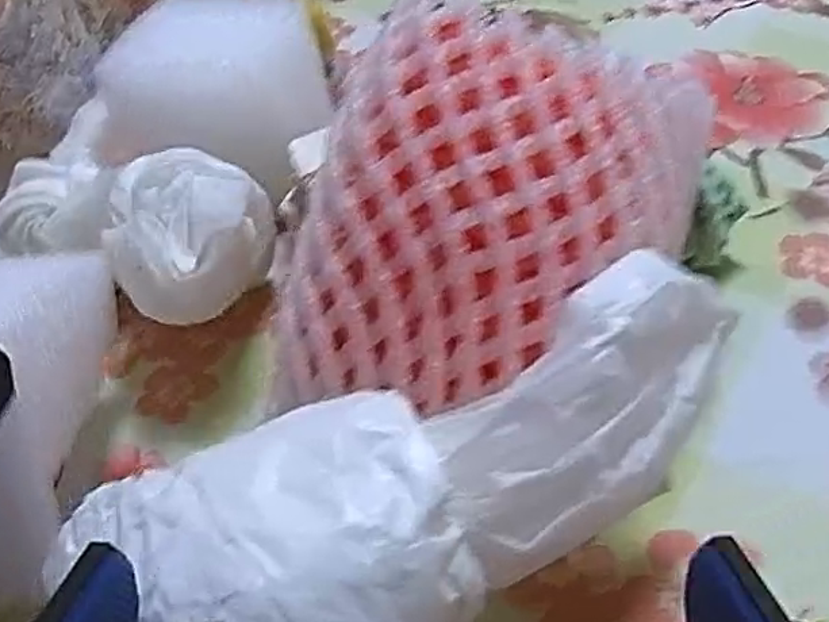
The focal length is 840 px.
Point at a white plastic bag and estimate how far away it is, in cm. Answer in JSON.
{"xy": [185, 238], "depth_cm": 20.9}
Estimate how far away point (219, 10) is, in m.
0.26
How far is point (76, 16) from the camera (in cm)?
57.4
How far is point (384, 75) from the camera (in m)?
0.17
